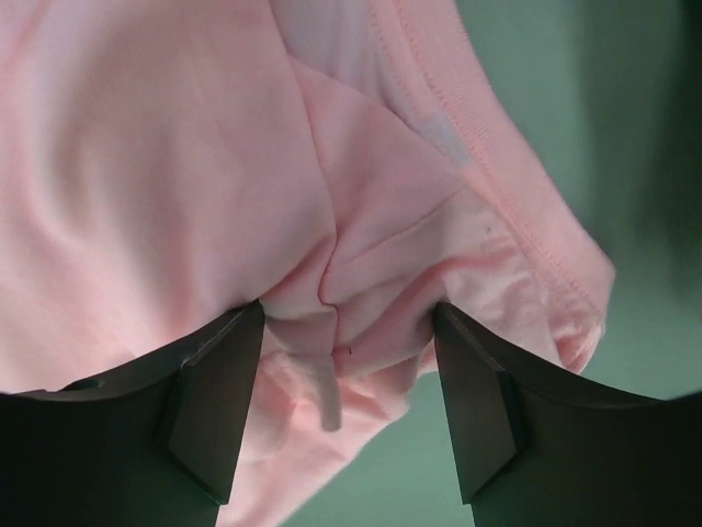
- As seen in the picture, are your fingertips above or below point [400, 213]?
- below
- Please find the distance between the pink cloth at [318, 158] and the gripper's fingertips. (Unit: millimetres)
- roughly 55 mm
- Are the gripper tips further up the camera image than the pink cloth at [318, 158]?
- no
